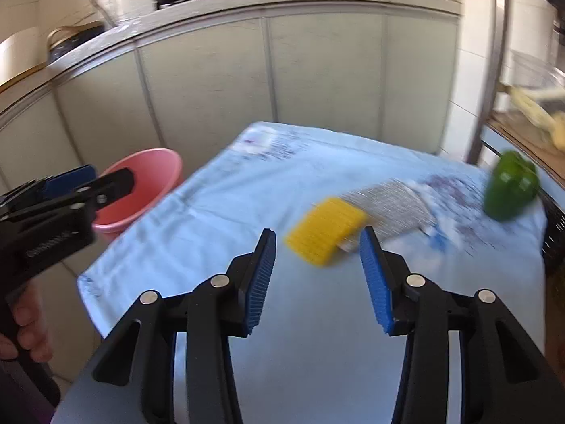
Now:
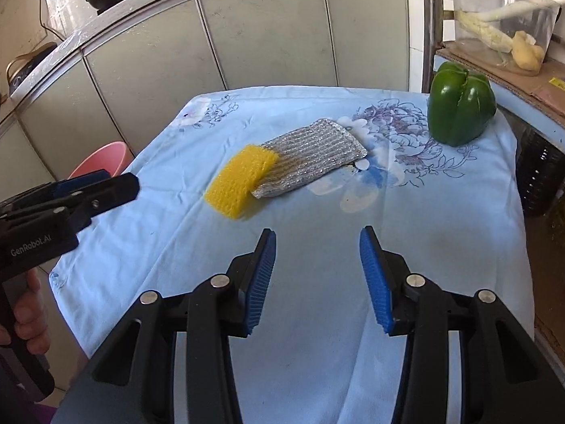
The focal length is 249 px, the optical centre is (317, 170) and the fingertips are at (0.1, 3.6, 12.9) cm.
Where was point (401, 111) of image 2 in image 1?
[460, 182]
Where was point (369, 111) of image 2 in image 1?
[433, 179]
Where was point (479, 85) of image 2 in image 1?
[531, 176]
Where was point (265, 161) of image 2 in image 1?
[352, 218]
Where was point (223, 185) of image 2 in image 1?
[310, 234]
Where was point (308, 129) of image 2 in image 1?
[382, 188]
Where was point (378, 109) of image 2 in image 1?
[441, 177]
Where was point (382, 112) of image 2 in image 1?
[444, 181]
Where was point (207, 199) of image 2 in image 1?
[291, 244]
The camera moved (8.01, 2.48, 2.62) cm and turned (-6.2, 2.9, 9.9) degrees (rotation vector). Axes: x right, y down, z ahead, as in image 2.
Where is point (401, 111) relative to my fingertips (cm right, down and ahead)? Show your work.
Same point in image 1: (460, 182)
Lens distortion: too large to triangulate
Depth ≈ 30.3 cm
Right of the camera ≈ 10.9 cm
Down from the camera ≈ -7.6 cm
Offset = (right, down, depth) - fingertips = (10.9, -7.6, 30.3) - (0.1, 3.6, 12.9) = (10.8, -11.2, 17.4) cm
Between the fingers? no
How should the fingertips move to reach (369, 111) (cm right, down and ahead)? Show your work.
Same point in image 1: (433, 179)
Lens distortion: too large to triangulate
Depth ≈ 31.0 cm
Right of the camera ≈ 6.7 cm
Down from the camera ≈ -7.5 cm
Offset = (right, down, depth) - fingertips = (6.7, -7.5, 31.0) - (0.1, 3.6, 12.9) = (6.6, -11.1, 18.1) cm
Between the fingers? no
